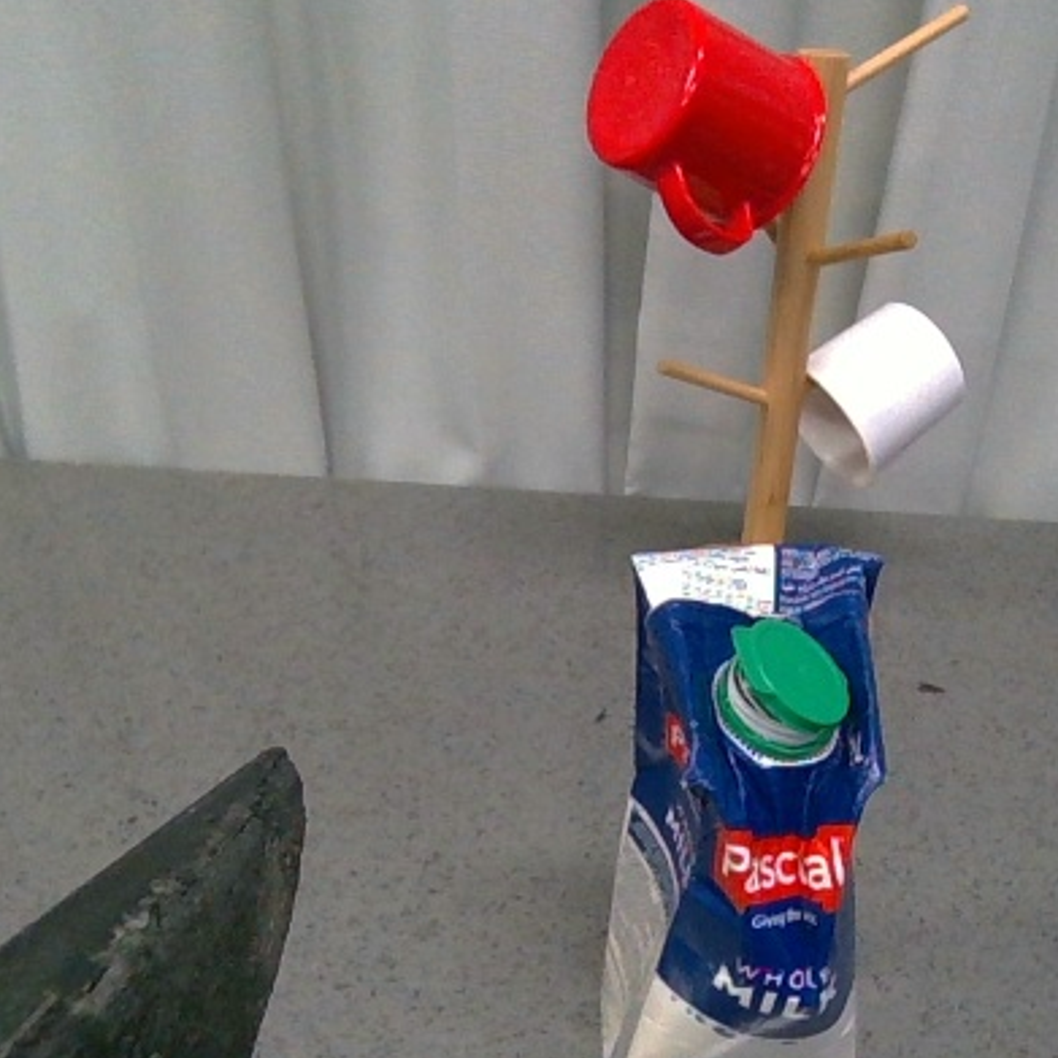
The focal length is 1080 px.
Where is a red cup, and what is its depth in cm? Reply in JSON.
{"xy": [715, 117], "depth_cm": 40.4}
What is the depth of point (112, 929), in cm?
7.3
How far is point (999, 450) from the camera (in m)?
0.698
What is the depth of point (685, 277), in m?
0.616
